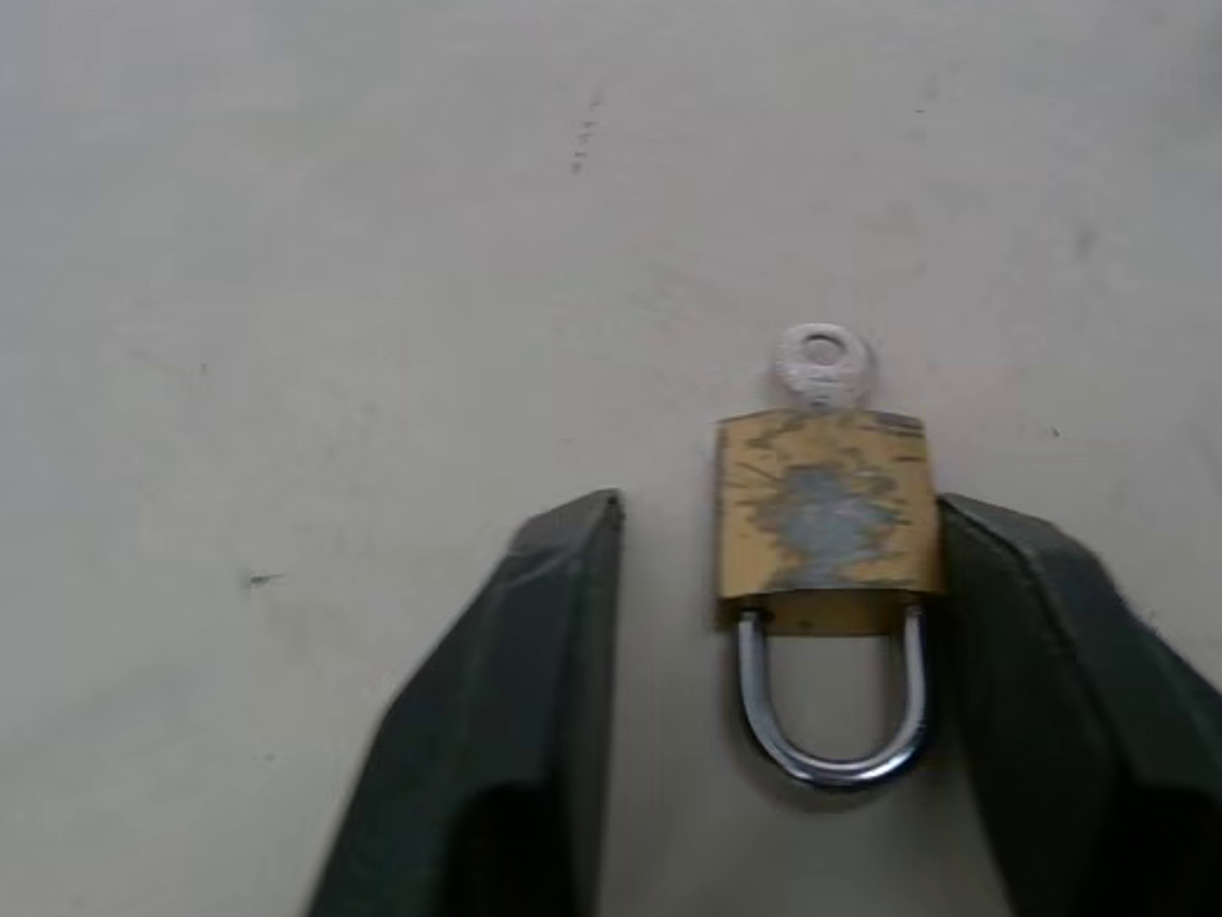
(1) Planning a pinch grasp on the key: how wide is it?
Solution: 13 mm
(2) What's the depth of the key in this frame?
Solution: 114 mm
